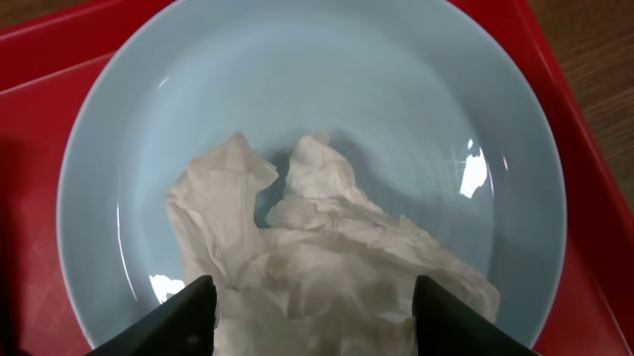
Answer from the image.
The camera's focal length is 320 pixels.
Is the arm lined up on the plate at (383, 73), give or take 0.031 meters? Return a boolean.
false
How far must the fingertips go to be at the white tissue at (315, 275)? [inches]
The gap is 0.2 inches.
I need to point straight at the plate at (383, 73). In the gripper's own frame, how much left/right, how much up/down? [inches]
It's 1.2 inches to the right and 2.0 inches up.
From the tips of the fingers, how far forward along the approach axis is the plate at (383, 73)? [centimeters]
That'd be 7.9 centimeters.
